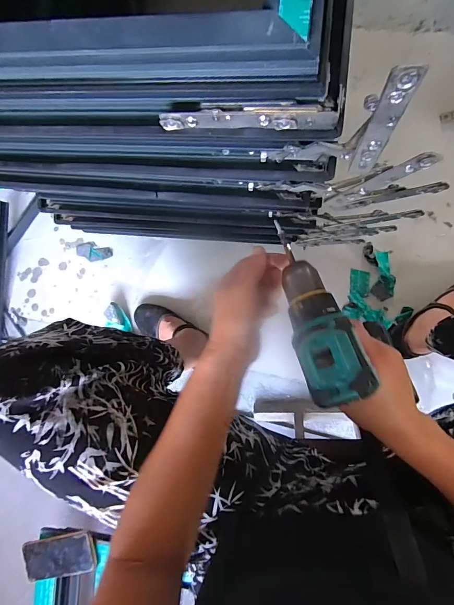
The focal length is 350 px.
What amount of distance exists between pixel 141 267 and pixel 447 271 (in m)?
0.696

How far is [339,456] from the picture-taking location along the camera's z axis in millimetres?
509

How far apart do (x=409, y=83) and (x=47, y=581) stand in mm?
987

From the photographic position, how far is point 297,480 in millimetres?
425

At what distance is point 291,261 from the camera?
361 mm

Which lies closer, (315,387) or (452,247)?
(315,387)

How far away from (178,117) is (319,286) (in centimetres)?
19.7

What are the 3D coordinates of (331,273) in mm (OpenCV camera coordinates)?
(242, -68, 805)

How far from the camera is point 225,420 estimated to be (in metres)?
0.346

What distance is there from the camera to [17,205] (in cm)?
91.3

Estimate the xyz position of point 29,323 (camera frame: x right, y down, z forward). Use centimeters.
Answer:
(-51.9, 5.4, 91.3)

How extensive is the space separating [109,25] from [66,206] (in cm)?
42.3

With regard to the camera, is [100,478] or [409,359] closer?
[100,478]

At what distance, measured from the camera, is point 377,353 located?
338 mm

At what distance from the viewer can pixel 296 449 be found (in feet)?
1.612

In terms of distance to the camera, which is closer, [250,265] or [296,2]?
[296,2]

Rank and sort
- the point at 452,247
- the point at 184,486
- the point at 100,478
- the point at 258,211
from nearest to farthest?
the point at 184,486 < the point at 100,478 < the point at 258,211 < the point at 452,247

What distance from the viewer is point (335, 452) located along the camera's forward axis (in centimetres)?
51.0

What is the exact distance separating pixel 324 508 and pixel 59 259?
2.738ft

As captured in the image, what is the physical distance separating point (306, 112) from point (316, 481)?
1.285 ft

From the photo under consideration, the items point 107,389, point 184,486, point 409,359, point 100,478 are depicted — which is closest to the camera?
point 184,486

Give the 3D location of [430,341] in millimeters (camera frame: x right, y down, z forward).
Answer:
(365, 70, 623)

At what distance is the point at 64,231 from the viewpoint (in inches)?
35.47
